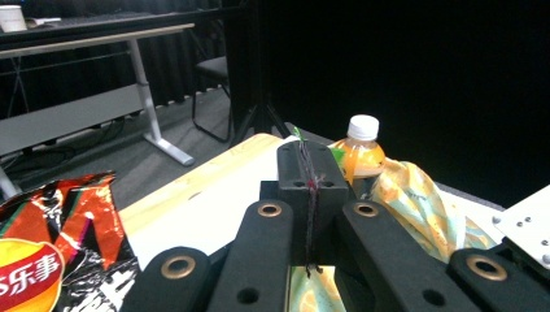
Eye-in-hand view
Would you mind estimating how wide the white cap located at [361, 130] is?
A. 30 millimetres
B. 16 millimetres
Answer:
A
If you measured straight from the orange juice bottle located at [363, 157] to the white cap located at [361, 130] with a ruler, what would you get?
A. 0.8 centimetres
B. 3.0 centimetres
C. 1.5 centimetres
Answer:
B
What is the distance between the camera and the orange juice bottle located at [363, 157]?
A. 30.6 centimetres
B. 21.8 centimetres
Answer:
A
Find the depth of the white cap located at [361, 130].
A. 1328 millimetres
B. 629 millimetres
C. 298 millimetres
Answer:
C
